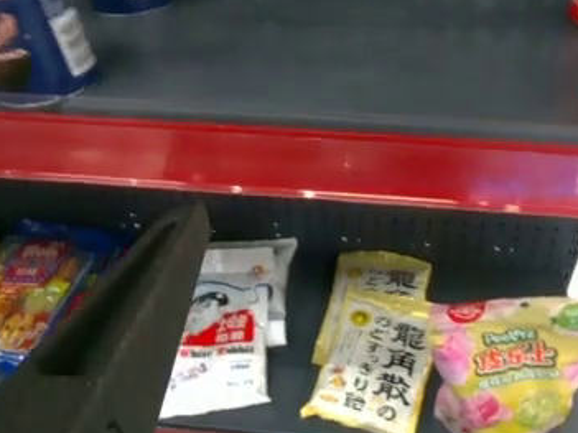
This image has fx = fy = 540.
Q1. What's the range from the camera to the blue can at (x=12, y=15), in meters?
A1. 0.313 meters

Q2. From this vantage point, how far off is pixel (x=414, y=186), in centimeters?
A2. 30.2 centimeters

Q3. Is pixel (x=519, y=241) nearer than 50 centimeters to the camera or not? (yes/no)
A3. no

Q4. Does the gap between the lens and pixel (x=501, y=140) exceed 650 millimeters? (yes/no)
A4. no

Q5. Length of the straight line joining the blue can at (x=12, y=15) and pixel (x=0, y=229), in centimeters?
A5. 69.4 centimeters

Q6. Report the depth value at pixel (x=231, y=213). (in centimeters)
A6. 81.1 centimeters

